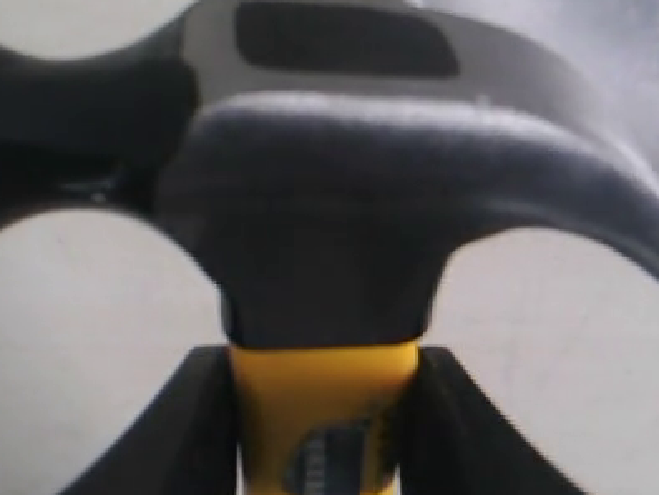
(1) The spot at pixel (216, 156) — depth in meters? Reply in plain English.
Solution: About 0.07 meters.
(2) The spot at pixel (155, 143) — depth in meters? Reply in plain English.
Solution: About 0.07 meters.
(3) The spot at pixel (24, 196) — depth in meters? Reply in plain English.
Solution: About 0.07 meters.
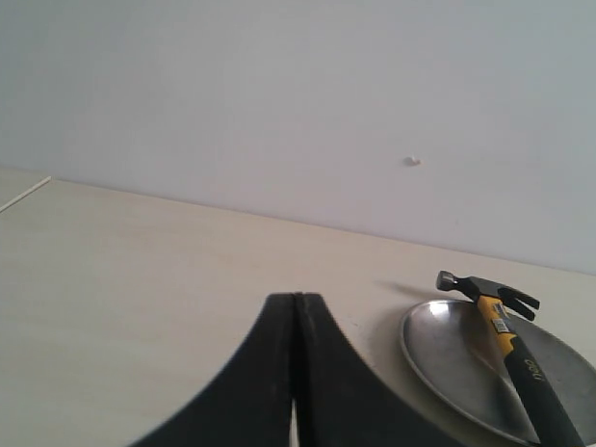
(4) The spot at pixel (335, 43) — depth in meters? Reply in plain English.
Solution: About 0.59 meters.
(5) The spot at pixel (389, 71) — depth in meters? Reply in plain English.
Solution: About 0.60 meters.
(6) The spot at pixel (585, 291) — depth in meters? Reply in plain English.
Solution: About 0.67 meters.
